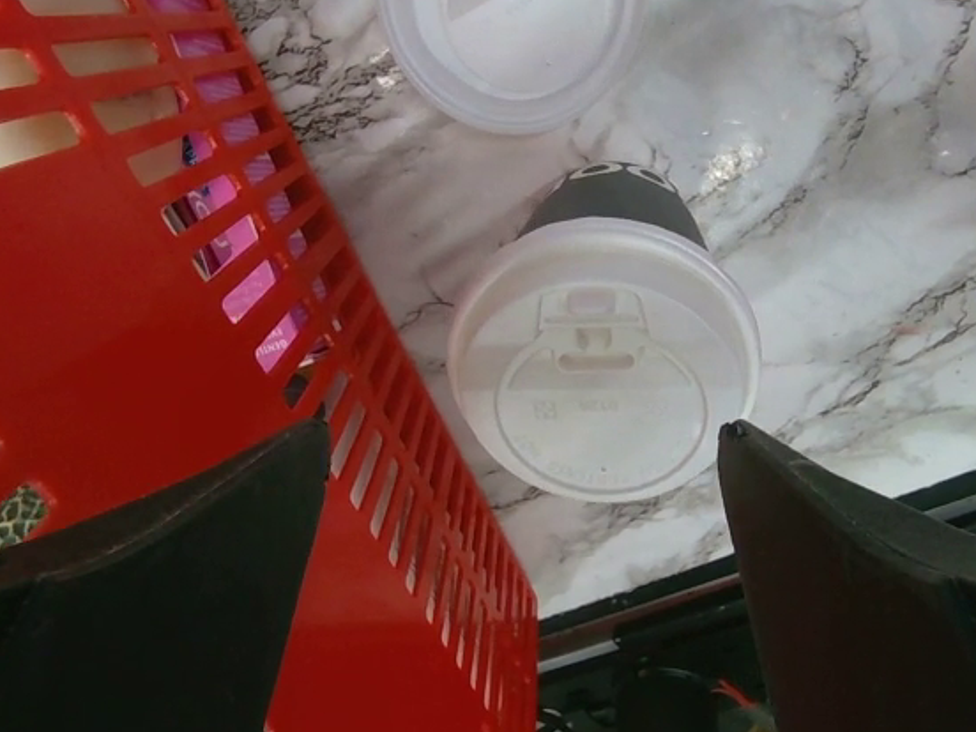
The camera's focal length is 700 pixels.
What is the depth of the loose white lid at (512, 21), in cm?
25.4
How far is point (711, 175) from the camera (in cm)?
27.4
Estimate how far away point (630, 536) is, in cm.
38.5
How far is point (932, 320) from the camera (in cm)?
29.5
